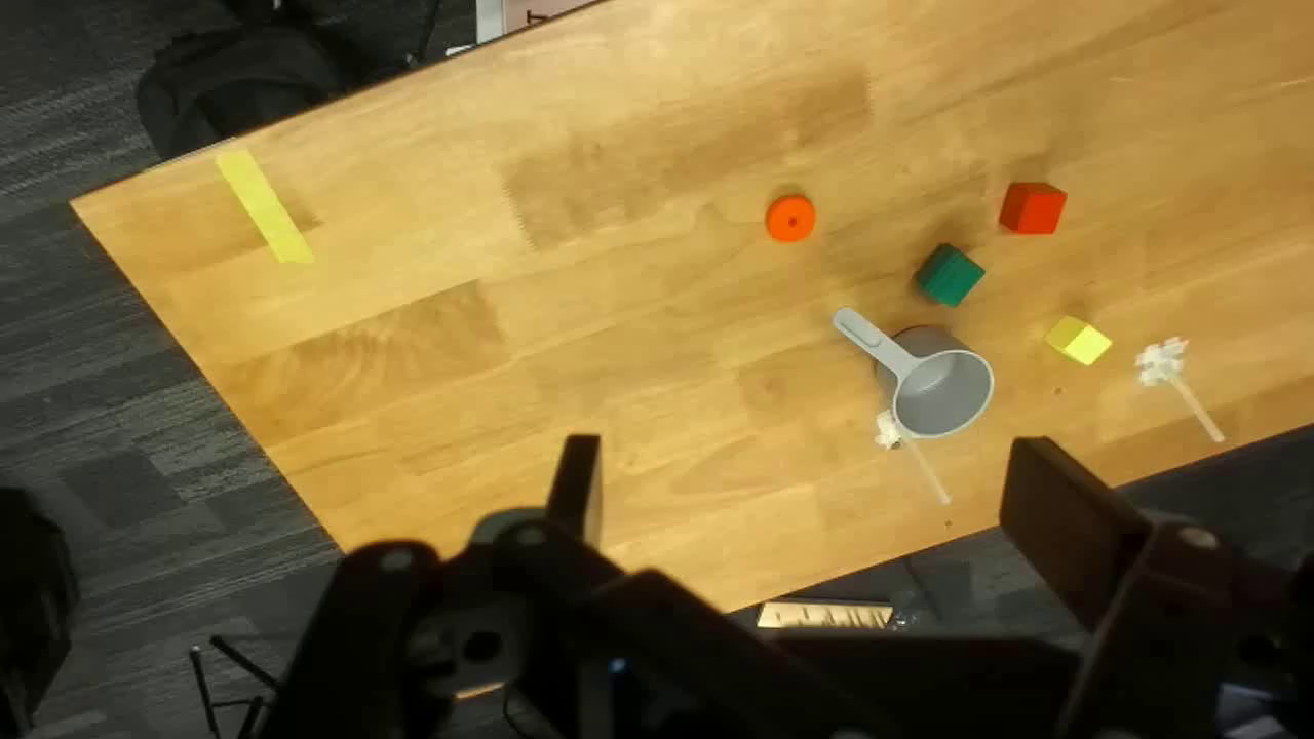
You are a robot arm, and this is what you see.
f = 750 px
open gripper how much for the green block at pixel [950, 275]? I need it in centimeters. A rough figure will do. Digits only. 4
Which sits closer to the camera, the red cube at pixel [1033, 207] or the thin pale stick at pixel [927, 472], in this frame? red cube
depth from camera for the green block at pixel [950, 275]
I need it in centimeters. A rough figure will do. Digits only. 59
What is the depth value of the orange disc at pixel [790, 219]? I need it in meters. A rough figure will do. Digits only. 0.58
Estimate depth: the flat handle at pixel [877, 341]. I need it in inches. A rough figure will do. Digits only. 23
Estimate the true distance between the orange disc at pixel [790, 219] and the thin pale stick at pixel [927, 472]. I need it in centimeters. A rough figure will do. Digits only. 29
